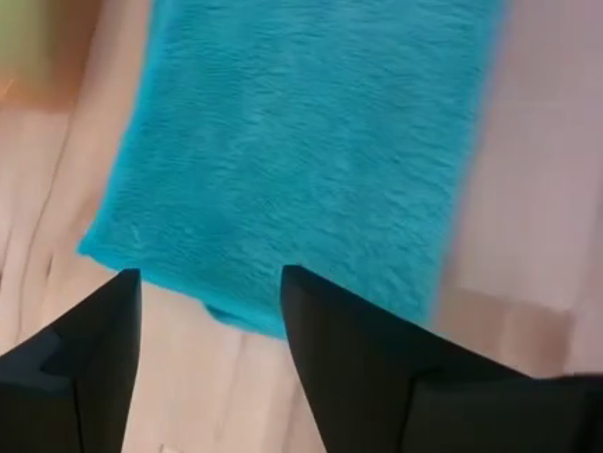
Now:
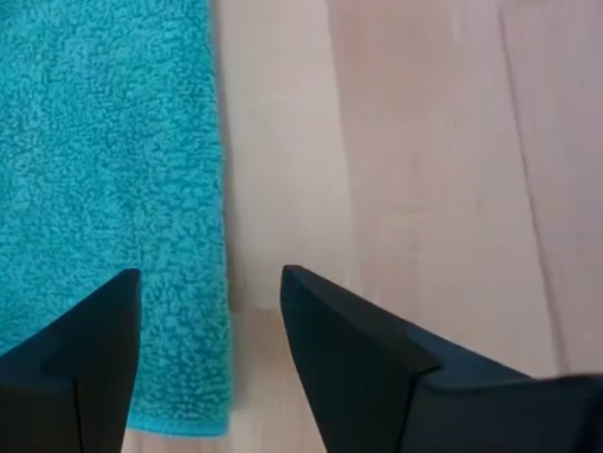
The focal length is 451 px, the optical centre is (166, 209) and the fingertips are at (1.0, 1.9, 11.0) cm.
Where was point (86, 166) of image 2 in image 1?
[326, 120]
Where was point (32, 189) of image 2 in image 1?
[265, 127]
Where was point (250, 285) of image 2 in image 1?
[462, 266]
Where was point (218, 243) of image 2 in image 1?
[451, 219]
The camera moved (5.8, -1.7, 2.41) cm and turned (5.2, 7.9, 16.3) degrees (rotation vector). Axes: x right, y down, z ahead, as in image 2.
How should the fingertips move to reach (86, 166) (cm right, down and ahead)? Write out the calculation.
Same point in image 1: (326, 120)
Lens distortion: small
Corrected for the turn = (326, 120) rotated by (-5.2, -7.9, -16.3) degrees = (234, 133)
Parallax in x = 234 - 86 = 148 px
Pixels from centre = 234 - 166 = 68 px
Depth = (focal length * move right - pixels from centre * move ahead) / parallax = (451 * 5.8 - 68 * 2.41) / 148 = (2615.8 - 163.88) / 148 = 2451.92 / 148 = 16.6 cm
Right of the camera = (x - centre x) * depth / focal length = (86 - 166) * 16.6 / 451 = -2.9 cm
Down from the camera = (y - centre y) * depth / focal length = (166 - 209) * 16.6 / 451 = -1.6 cm
From the fingertips = (right, down, depth) - fingertips = (-2.9, -1.6, 16.6) - (1.0, 1.9, 11.0) = (-3.9, -3.5, 5.6) cm
Between the fingers? no
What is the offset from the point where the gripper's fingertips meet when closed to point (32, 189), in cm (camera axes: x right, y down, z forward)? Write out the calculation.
Same point in image 1: (265, 127)
Lens distortion: small
Corrected for the turn = (265, 127) rotated by (-5.2, -7.9, -16.3) degrees = (181, 154)
Parallax in x = 181 - 32 = 149 px
Pixels from centre = 181 - 166 = 15 px
Depth = (focal length * move right - pixels from centre * move ahead) / parallax = (451 * 5.8 - 15 * 2.41) / 149 = (2615.8 - 36.15) / 149 = 2579.65 / 149 = 17.3 cm
Right of the camera = (x - centre x) * depth / focal length = (32 - 166) * 17.3 / 451 = -5.1 cm
Down from the camera = (y - centre y) * depth / focal length = (189 - 209) * 17.3 / 451 = -0.8 cm
From the fingertips = (right, down, depth) - fingertips = (-5.1, -0.8, 17.3) - (1.0, 1.9, 11.0) = (-6.1, -2.7, 6.3) cm
Between the fingers? no
